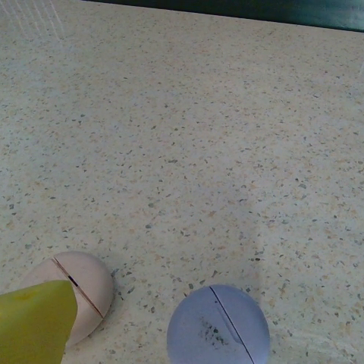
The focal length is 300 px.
For pointing straight at the lavender disc at (217, 331), is the needed shift up or down in the camera frame? -> Looks like down.
What forward distance along the tool axis separates the fingertips from the lavender disc at (217, 331)? In cm, please. -> Something like 2.5 centimeters.
how far left or right do the fingers have to go to be in line with the lavender disc at (217, 331)
In cm, please. -> 0.1 centimeters to the left.
